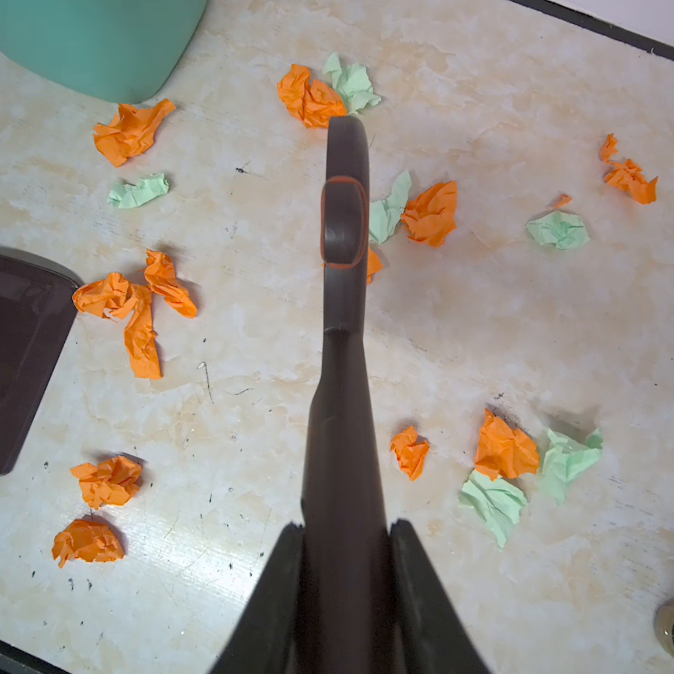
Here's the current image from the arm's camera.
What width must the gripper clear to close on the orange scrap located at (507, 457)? Looks like 5.4 centimetres.
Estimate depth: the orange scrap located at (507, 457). Estimated at 32.7 centimetres.
